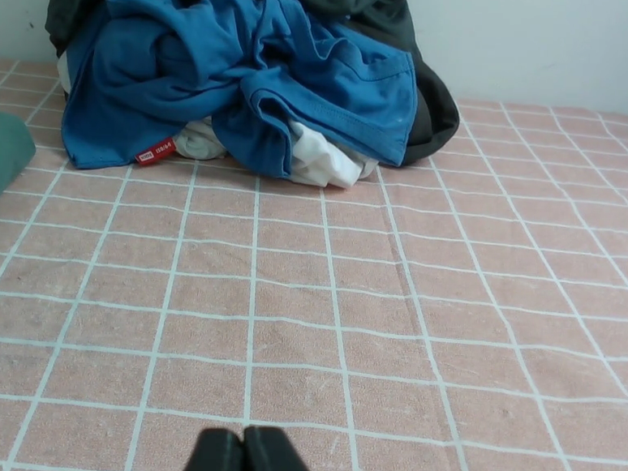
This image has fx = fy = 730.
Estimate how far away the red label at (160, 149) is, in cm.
56.6
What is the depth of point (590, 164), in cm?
64.2
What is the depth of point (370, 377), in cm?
37.2
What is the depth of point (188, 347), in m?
0.38
